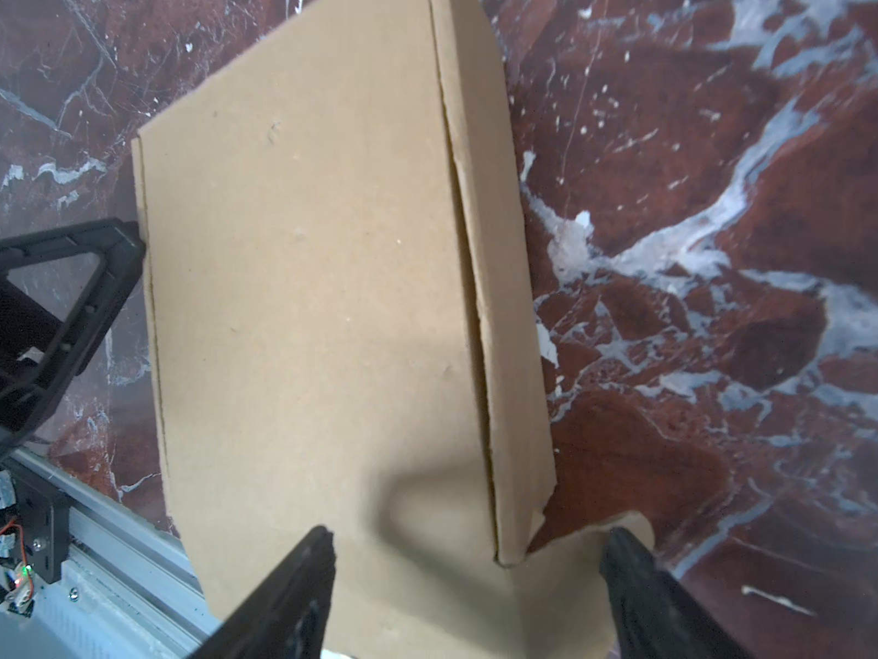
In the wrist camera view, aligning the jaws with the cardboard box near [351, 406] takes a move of 3.6cm left and 1.8cm up.
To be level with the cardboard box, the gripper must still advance 3.0cm.
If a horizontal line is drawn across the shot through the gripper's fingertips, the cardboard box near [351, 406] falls above it.
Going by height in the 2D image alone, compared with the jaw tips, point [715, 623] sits lower.
